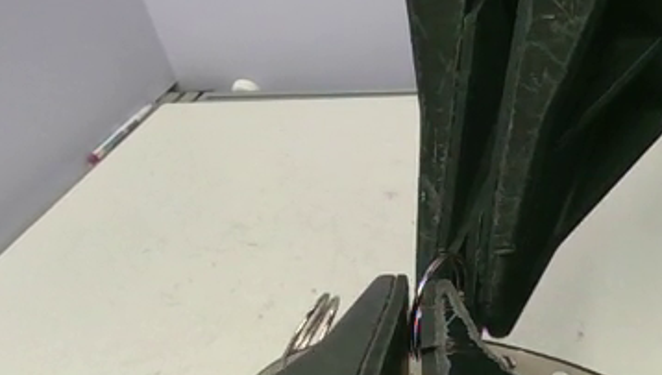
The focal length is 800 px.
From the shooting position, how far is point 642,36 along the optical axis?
0.170m

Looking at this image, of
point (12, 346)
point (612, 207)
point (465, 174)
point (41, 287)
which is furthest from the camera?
point (41, 287)

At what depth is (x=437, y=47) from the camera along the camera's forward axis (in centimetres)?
16.1

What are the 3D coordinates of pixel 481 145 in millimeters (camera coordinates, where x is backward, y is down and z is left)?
(-162, -9, -31)

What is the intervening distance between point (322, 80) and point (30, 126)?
1.111 ft

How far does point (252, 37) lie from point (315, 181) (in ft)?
1.024

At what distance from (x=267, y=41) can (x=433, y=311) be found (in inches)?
36.14

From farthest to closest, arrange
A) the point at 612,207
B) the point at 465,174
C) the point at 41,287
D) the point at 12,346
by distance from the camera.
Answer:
1. the point at 41,287
2. the point at 12,346
3. the point at 612,207
4. the point at 465,174

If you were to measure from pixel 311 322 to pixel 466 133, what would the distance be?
1.563 ft

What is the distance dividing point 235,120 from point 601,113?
2.651 ft

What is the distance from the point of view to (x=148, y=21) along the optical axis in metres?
1.092

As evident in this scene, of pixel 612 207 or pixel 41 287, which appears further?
pixel 41 287

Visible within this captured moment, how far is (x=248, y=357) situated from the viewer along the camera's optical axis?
2.011 feet

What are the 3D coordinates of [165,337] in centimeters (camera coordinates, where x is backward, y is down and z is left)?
(-66.0, 12.0, 12.9)

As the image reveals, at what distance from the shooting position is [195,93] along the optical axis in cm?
111.0

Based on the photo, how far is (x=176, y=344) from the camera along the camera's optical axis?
0.647 meters

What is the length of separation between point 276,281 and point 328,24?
403 mm

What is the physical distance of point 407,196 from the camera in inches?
28.63

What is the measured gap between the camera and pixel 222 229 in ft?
2.528

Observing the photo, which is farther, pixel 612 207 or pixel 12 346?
pixel 12 346

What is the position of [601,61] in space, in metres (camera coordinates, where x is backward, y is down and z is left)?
(-0.163, -0.027, -0.057)

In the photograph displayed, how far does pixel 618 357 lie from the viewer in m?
0.504
